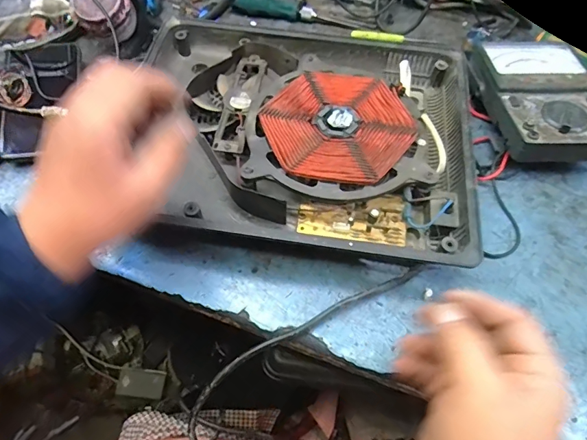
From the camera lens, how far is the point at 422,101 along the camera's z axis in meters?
0.51

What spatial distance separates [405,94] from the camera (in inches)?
18.14

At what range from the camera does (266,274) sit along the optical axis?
0.39 meters

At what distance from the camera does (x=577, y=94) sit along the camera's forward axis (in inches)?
17.92

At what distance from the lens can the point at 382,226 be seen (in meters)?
0.40

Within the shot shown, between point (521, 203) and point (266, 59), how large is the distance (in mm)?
321

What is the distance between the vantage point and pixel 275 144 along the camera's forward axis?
1.334ft

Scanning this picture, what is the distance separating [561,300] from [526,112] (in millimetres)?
189

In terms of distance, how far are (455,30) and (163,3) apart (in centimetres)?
41.2

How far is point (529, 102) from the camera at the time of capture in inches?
17.65

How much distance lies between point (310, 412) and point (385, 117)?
811mm

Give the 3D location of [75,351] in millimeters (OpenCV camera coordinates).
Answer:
(-600, 364, 1178)

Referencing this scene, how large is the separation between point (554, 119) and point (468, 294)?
0.839 feet

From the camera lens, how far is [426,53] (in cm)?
49.5

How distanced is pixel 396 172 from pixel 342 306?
0.13 m

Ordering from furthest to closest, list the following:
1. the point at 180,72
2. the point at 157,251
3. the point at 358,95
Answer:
the point at 180,72
the point at 358,95
the point at 157,251

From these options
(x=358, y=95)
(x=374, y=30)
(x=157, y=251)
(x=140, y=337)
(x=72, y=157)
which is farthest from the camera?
(x=140, y=337)

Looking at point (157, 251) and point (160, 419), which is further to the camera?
point (160, 419)

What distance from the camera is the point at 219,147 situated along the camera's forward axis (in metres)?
0.42

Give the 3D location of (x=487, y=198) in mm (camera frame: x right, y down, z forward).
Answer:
(199, -22, 442)

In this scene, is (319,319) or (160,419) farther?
(160,419)

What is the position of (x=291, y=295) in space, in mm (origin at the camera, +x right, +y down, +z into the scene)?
(-2, 67, 384)

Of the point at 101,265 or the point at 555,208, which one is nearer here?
the point at 101,265
